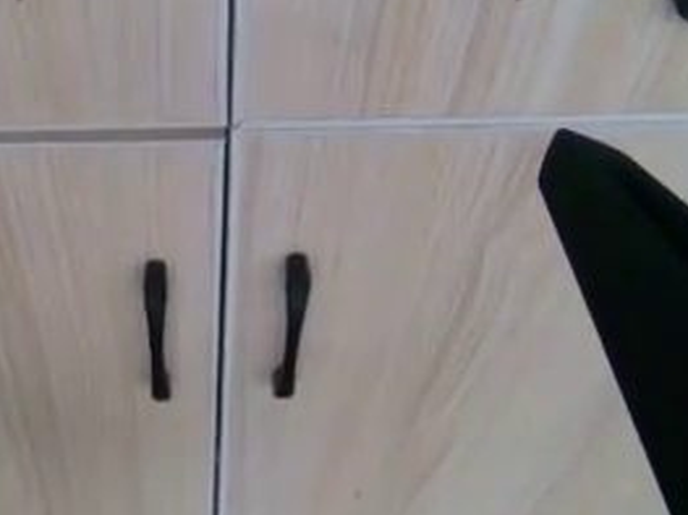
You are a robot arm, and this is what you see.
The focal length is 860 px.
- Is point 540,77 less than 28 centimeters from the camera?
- no
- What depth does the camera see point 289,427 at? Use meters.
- approx. 0.678 meters
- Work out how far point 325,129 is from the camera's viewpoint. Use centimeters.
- approx. 41.5 centimeters
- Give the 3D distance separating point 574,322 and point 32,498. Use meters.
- approx. 0.468 meters
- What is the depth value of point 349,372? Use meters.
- approx. 0.620 meters
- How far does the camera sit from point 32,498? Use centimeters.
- approx. 73.3 centimeters
